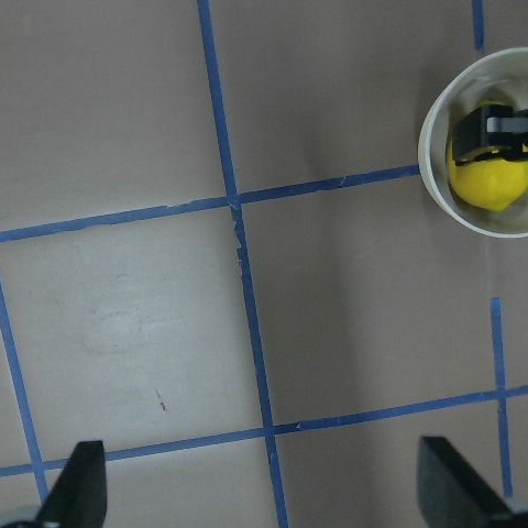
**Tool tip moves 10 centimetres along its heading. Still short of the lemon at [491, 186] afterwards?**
Yes.

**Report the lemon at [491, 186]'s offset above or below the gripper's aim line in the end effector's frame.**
94 millimetres up.

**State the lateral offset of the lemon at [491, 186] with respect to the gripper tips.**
216 millimetres right.

